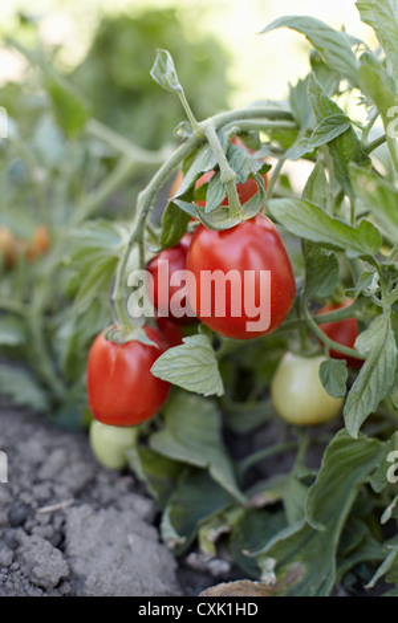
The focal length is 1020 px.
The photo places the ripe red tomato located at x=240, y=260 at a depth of 515mm.
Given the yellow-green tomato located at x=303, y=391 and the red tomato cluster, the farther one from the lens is the yellow-green tomato.
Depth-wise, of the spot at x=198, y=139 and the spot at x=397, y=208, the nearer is the spot at x=397, y=208.
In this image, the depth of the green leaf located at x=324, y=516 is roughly 586mm.
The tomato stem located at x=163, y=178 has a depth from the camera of 555mm.
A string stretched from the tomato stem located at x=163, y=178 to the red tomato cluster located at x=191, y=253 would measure 49mm.
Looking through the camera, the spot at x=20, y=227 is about 815mm away.
